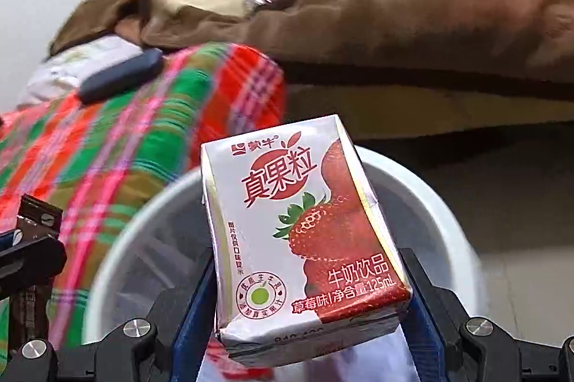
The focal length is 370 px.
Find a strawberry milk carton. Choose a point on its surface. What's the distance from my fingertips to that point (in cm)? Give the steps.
Where the fingertips would meet: at (306, 267), depth ~ 12.9 cm
Strawberry milk carton: at (300, 230), depth ~ 10.2 cm
Forward = object depth - fingertip depth = 10.2 - 12.9 = -2.7 cm
Right of the fingertips ~ -0.2 cm
Down from the fingertips ~ -1.9 cm
Distance = sqrt(forward**2 + right**2 + down**2) = sqrt((-2.7)**2 + (-0.2)**2 + (-1.9)**2) = 3.3 cm
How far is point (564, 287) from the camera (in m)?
0.57
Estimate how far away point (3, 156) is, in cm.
44.2
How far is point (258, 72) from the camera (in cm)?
52.2
